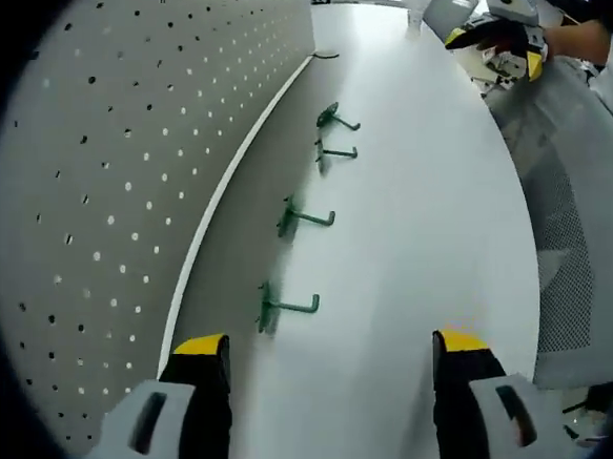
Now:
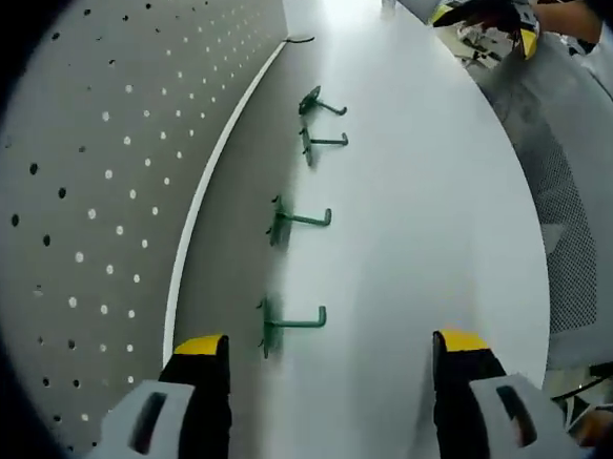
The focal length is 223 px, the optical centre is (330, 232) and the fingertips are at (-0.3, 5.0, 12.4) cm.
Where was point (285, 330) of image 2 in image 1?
[281, 311]
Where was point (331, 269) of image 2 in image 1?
[330, 263]
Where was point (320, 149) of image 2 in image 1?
[331, 159]
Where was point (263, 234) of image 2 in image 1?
[273, 226]
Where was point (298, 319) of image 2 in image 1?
[293, 303]
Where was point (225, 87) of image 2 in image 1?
[252, 96]
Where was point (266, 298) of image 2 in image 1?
[268, 282]
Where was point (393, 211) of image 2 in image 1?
[392, 218]
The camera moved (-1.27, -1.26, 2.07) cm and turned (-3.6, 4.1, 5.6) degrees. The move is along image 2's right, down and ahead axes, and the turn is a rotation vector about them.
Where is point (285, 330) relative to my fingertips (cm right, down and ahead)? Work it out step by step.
Match in image 1: (281, 311)
Lens distortion: too large to triangulate
Depth ~ 14.4 cm
Right of the camera ~ -3.1 cm
Down from the camera ~ 6.9 cm
Offset = (right, down, depth) - fingertips = (-3.1, 6.9, 14.4) - (-0.3, 5.0, 12.4) = (-2.8, 1.9, 2.0) cm
Is that point where the fingertips would close? no
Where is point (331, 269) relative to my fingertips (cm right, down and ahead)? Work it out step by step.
Match in image 1: (330, 263)
Lens distortion: small
Corrected for the turn = (330, 263) rotated by (3.6, -4.1, -5.6) degrees = (316, 250)
Parallax in y = 250 - 269 = -19 px
Pixels from centre = 250 - 232 = 18 px
Depth = (focal length * move down - pixels from centre * move ahead) / parallax = (223 * (-1.26) - 18 * 2.07) / (-19) = (-280.98 - 37.26) / (-19) = -318.24 / (-19) = 16.7 cm
Right of the camera = (x - centre x) * depth / focal length = (331 - 330) * 16.7 / 223 = 0.1 cm
Down from the camera = (y - centre y) * depth / focal length = (269 - 232) * 16.7 / 223 = 2.8 cm
Offset = (right, down, depth) - fingertips = (0.1, 2.8, 16.7) - (-0.3, 5.0, 12.4) = (0.4, -2.2, 4.3) cm
Is that point where the fingertips would close? no
